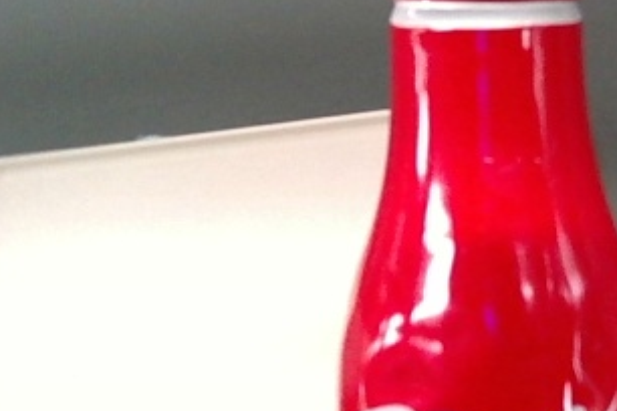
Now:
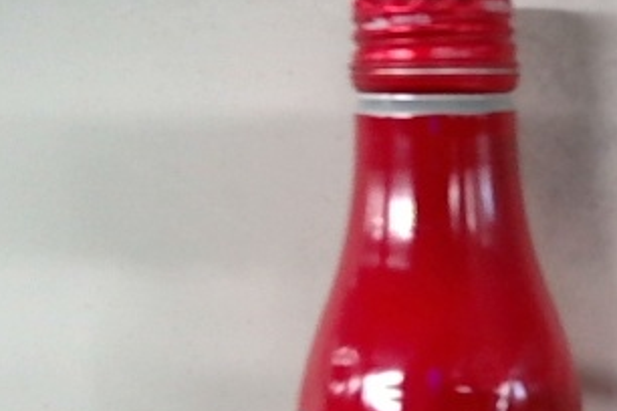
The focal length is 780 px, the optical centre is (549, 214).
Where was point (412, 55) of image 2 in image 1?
moved
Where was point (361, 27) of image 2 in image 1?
moved
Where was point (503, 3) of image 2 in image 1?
moved
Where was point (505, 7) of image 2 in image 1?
moved
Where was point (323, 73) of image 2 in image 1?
hidden
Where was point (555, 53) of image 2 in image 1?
hidden
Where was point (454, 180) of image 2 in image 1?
moved
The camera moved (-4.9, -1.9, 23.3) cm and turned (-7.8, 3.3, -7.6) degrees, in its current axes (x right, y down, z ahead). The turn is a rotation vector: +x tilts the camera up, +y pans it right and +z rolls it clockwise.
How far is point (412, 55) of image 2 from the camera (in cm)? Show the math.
In image 1: it moved, so can't triangulate
Depth by eye ≈ 12.6 cm
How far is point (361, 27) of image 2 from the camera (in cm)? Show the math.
In image 1: it moved, so can't triangulate
Depth by eye ≈ 13.0 cm
